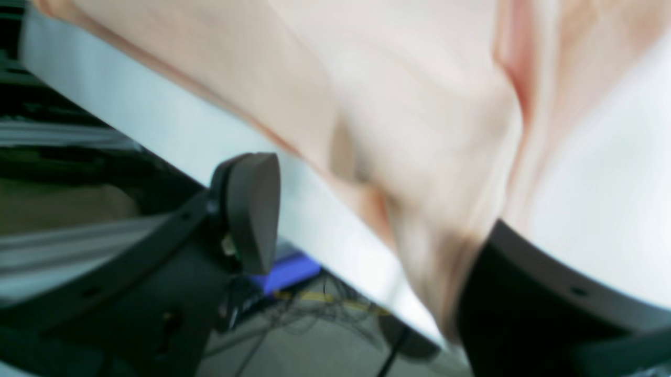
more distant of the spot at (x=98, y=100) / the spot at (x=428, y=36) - The spot at (x=98, y=100).
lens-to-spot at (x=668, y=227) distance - 11 centimetres.
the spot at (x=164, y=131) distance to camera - 29 centimetres.
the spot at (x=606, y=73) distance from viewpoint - 11 centimetres.
